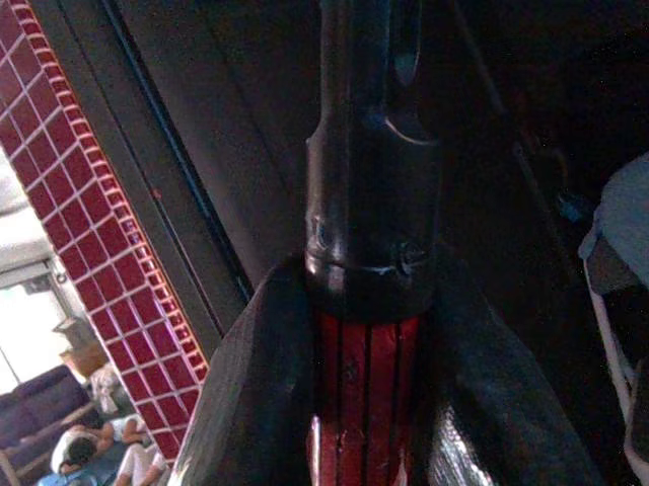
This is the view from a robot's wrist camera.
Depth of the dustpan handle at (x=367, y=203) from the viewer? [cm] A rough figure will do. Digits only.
6
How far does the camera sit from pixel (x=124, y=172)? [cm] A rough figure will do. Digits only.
54
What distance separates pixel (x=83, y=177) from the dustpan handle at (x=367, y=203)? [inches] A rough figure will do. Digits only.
23
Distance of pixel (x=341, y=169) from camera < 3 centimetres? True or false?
false
